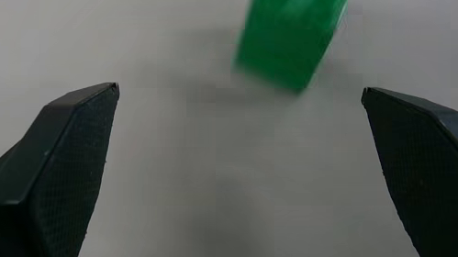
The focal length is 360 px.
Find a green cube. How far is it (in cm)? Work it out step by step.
Position in the image: (291, 22)
Edge pixels: (249, 3), (331, 40)
Apparent size = √((331 − 249)² + (40 − 3)²) = 90 px
Real size ≈ 3.2 cm
Depth = focal length × real size / apparent size = 360 × 3.2 / 90 = 12.8 cm
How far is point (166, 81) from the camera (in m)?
0.140
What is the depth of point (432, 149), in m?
0.071
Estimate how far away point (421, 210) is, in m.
0.072
